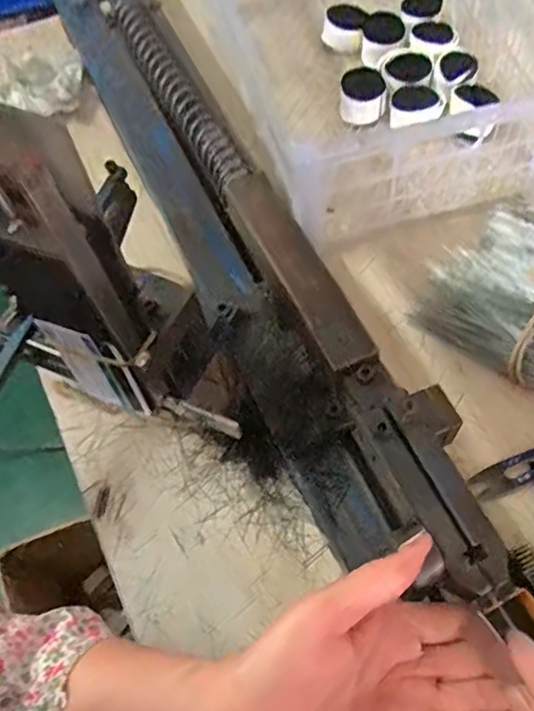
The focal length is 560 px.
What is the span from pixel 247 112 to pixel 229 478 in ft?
1.327

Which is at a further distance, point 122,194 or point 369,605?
point 122,194

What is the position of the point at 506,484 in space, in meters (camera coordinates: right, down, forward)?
(0.196, 0.107, 0.422)

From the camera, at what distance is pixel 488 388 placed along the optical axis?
1.561 feet

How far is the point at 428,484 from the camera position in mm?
272

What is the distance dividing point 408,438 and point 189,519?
0.228m

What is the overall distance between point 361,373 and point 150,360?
0.139 metres

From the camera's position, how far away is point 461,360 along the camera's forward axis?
0.495 m

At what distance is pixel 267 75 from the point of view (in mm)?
681

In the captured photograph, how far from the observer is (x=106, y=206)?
51.4 centimetres

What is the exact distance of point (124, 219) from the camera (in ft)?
1.747

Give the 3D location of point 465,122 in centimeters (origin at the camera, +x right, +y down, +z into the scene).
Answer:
(17.0, -18.6, 50.1)

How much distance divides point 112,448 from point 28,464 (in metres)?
0.908

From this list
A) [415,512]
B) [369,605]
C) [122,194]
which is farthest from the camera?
[122,194]

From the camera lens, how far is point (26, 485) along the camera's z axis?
1.307 metres

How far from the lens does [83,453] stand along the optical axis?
1.599 feet

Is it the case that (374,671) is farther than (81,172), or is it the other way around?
(81,172)

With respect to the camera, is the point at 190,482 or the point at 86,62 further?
the point at 86,62

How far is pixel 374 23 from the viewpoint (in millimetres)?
681

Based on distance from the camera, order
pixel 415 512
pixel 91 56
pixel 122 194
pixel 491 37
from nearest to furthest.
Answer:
pixel 415 512 < pixel 122 194 < pixel 491 37 < pixel 91 56

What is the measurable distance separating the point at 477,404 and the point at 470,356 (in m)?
0.049

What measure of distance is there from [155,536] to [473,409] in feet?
0.939

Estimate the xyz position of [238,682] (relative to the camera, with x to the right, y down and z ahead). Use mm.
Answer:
(-13, 139, 216)
